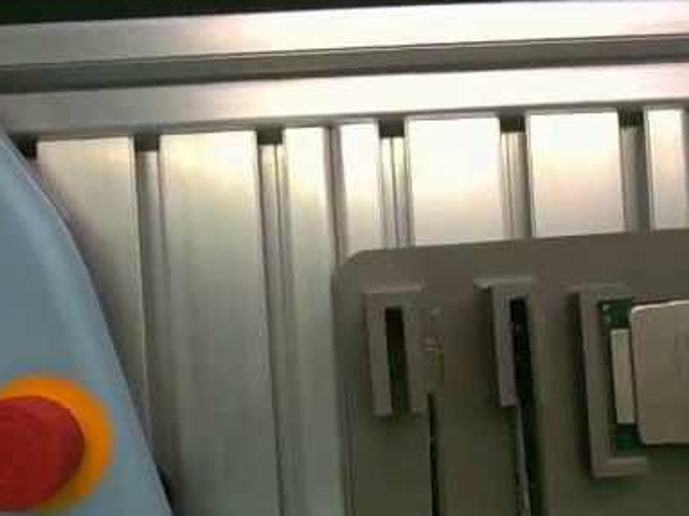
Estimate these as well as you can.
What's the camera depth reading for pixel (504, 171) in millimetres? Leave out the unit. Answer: 236
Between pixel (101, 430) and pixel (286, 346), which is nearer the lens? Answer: pixel (101, 430)
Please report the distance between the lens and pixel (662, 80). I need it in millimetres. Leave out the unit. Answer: 234
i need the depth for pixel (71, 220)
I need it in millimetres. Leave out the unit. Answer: 239
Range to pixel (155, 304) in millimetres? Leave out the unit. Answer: 237
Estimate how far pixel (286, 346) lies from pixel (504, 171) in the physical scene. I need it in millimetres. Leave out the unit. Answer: 92
